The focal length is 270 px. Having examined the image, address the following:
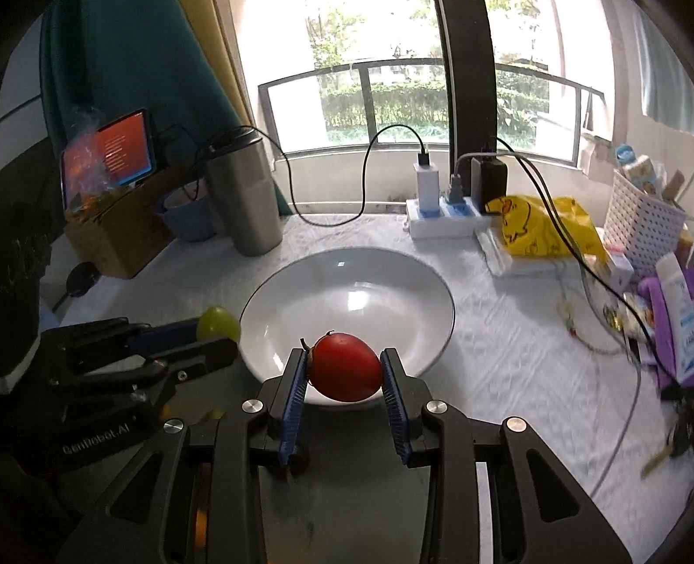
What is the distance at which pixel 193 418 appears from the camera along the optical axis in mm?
175

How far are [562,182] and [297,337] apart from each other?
203.8 cm

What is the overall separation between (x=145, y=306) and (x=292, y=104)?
1.83 metres

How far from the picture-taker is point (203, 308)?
0.929 ft

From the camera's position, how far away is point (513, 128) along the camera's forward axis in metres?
1.35

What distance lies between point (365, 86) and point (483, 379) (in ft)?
6.04

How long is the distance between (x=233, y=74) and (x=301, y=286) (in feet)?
1.15

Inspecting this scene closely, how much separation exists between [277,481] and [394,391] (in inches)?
4.68

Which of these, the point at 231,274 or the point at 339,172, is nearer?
the point at 231,274

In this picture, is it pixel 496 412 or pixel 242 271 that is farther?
pixel 242 271

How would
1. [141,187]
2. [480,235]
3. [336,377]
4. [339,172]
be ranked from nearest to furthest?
[336,377], [480,235], [141,187], [339,172]

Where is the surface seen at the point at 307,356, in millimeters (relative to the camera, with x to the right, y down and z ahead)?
(-17, 32, 114)

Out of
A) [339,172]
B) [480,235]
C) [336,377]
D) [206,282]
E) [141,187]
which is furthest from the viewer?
[339,172]

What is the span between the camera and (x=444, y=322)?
19.0cm

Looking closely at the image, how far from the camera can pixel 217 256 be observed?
371 mm

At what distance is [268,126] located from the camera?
171.2 cm

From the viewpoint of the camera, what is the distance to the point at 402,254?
0.26 m

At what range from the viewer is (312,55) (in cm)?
132.4

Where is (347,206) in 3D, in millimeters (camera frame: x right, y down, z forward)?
(3, -566, 1959)

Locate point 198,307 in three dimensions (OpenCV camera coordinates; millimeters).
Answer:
(-177, 31, 286)

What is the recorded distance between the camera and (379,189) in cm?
183.0

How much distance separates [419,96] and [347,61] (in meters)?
0.53

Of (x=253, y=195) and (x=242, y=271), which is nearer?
(x=253, y=195)
